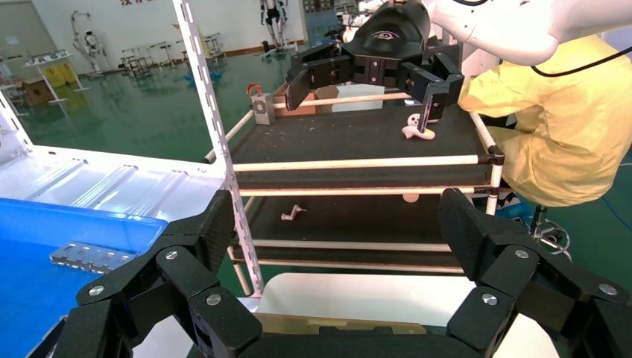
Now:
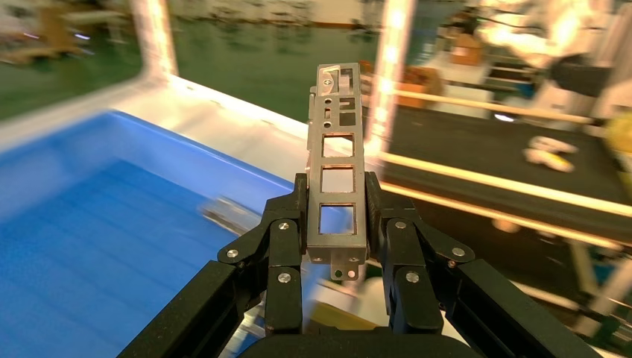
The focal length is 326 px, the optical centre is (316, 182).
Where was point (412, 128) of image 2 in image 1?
[307, 133]
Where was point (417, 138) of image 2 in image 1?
[313, 141]
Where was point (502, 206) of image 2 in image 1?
[386, 181]
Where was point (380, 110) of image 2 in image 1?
[213, 133]
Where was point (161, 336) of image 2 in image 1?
on the gripper
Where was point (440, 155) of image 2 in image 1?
[332, 151]
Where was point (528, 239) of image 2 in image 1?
[435, 203]
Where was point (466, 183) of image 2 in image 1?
[350, 171]
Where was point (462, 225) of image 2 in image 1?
[377, 207]
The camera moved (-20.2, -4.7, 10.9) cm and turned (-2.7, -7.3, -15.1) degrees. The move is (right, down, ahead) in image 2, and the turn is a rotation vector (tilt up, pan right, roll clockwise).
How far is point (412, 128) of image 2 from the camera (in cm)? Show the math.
In image 1: (307, 133)
Lens distortion: small
Without the rotation = (307, 133) rotated by (2.7, 7.3, 15.1) degrees = (364, 122)
Disparity in x = 364 - 412 = -48 px
Pixels from centre = 364 - 316 = 48 px
Depth = (focal length × move right - pixels from centre × move ahead) / disparity = (326 × (-20.2) - 48 × 10.9) / (-48) = (-6585.2 - 523.2) / (-48) = -7108.4 / (-48) = 148.1 cm
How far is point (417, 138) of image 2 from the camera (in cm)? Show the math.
In image 1: (313, 141)
Lens distortion: small
Without the rotation = (313, 141) rotated by (2.7, 7.3, 15.1) degrees = (367, 131)
Disparity in x = 367 - 417 = -50 px
Pixels from centre = 367 - 316 = 51 px
Depth = (focal length × move right - pixels from centre × move ahead) / disparity = (326 × (-20.2) - 51 × 10.9) / (-50) = (-6585.2 - 555.9) / (-50) = -7141.1 / (-50) = 142.8 cm
